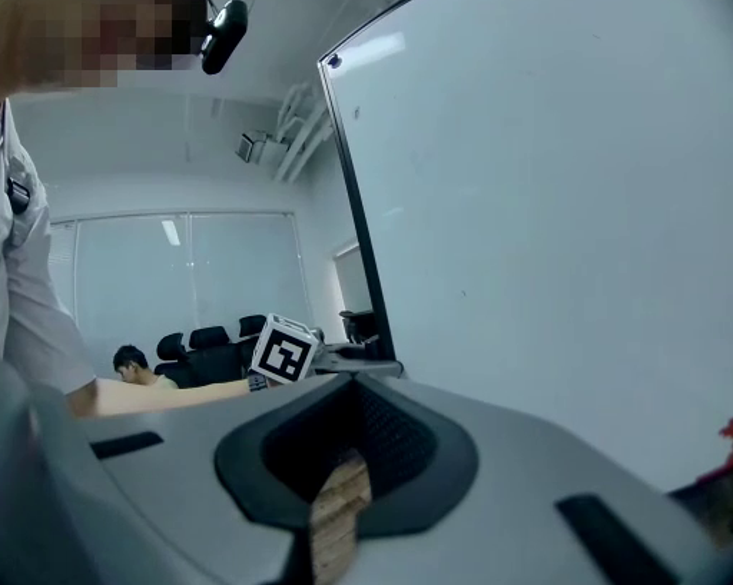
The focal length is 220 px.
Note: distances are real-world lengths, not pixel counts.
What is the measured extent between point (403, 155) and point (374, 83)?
0.166 metres

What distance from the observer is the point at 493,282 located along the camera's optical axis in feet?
0.819

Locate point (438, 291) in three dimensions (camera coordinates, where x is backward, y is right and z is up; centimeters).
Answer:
(-29.2, 9.9, 0.1)

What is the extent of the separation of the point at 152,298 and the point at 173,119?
2.013 m

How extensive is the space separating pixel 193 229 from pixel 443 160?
2.293m

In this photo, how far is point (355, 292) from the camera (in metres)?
2.354

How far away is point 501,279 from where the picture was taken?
0.799 feet

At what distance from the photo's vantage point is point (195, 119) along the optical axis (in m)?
1.574

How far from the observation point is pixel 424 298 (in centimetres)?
30.5

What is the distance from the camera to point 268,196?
2.155 m

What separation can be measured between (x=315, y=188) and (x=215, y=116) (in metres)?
1.557

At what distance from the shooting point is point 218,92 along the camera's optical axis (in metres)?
1.407

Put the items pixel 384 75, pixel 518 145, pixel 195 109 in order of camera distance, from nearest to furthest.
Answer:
pixel 518 145 < pixel 384 75 < pixel 195 109

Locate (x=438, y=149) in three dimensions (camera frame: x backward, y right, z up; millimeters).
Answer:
(-255, 103, 194)

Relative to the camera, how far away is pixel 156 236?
1.435 metres

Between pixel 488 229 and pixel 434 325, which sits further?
pixel 434 325

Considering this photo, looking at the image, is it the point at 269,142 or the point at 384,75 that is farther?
the point at 269,142

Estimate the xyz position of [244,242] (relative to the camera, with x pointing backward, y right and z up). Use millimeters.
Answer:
(-1973, -1251, 499)

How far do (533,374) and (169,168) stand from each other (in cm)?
286.5

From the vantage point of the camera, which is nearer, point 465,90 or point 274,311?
point 465,90

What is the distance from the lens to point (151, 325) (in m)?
1.371

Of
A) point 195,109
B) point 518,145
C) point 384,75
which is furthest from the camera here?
point 195,109

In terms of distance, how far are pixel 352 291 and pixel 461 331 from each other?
2.124 m
